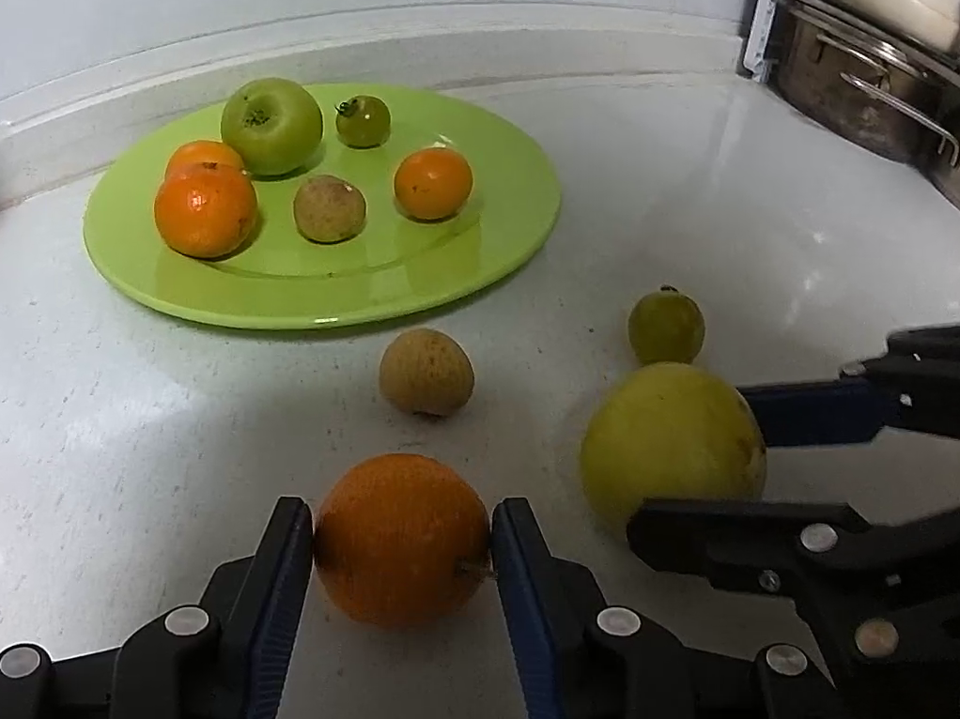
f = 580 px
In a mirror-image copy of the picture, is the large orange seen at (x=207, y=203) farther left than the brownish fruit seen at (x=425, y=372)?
No
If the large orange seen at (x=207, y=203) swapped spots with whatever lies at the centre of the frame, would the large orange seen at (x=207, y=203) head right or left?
Right
